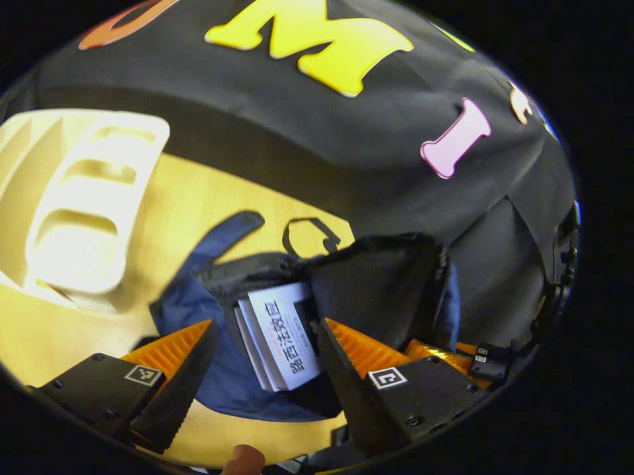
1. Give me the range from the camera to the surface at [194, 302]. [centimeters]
About 21.4 centimeters from the camera.
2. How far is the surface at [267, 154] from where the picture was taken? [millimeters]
429 millimeters.
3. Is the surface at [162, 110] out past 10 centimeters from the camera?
yes
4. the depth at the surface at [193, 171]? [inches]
Roughly 15.3 inches.
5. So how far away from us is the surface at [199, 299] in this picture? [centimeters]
Somewhere near 22.0 centimeters.
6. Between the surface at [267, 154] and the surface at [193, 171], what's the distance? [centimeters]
About 17.4 centimeters apart.
